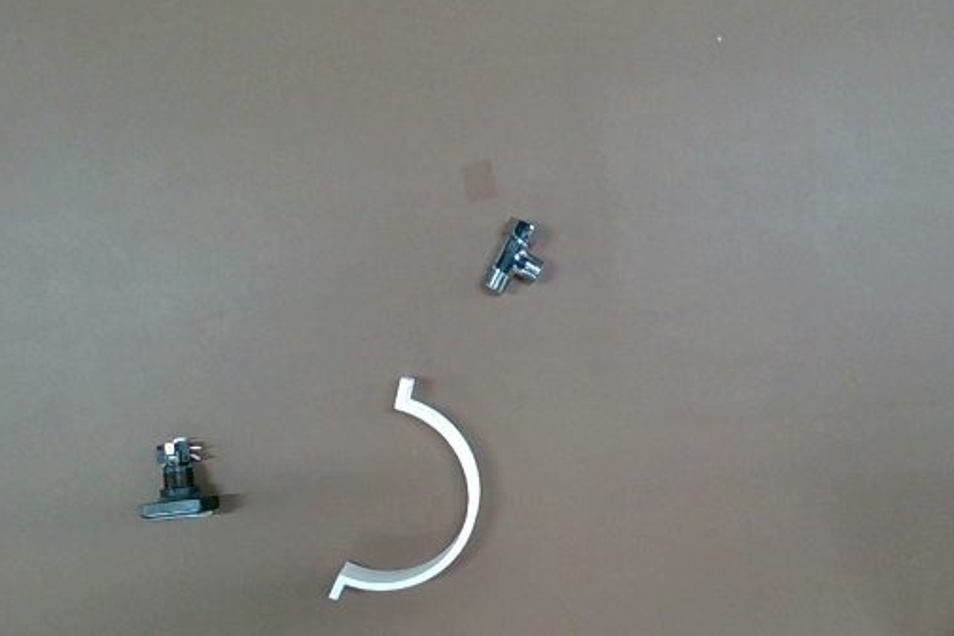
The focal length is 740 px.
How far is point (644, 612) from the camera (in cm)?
62.7
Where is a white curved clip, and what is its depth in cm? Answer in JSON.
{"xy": [353, 576], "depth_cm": 60.7}
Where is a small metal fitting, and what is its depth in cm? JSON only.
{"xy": [180, 500], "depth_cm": 59.5}
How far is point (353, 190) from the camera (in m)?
0.583
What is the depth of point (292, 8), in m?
0.566
